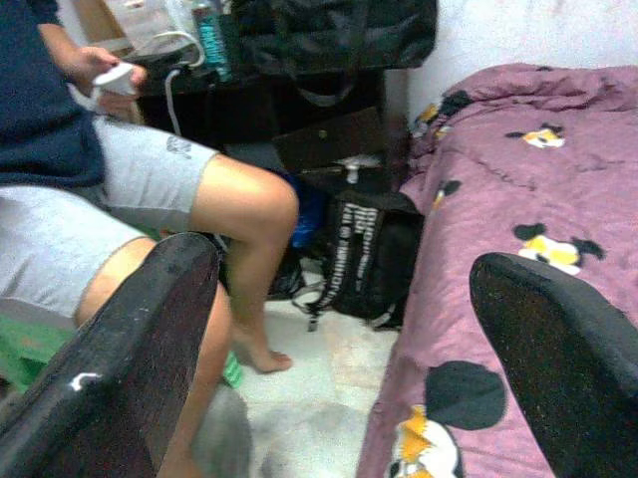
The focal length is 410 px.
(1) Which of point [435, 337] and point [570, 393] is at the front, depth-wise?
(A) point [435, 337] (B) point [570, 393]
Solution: B
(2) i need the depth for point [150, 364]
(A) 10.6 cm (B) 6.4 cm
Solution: B
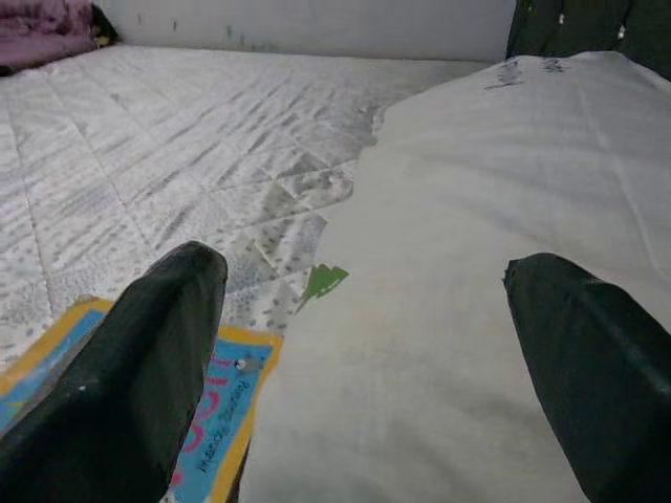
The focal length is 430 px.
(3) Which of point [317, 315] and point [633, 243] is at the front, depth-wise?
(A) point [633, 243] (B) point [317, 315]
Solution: A
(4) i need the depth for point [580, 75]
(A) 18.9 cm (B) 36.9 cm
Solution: B
